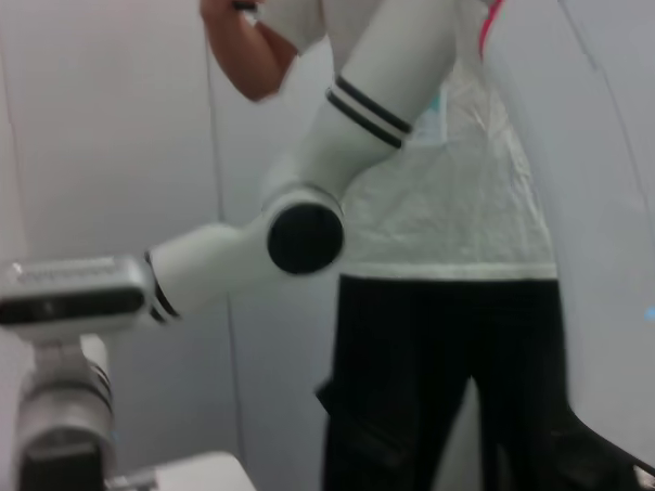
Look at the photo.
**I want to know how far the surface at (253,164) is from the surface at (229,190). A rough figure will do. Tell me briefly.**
Approximately 7 centimetres.

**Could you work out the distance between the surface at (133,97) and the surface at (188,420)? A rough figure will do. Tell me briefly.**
53 centimetres or so.

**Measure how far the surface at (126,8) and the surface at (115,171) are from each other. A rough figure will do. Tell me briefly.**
Estimated: 25 centimetres.

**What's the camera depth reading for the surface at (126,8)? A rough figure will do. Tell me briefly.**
100 centimetres from the camera.

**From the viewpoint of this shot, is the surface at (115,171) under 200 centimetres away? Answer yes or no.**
yes

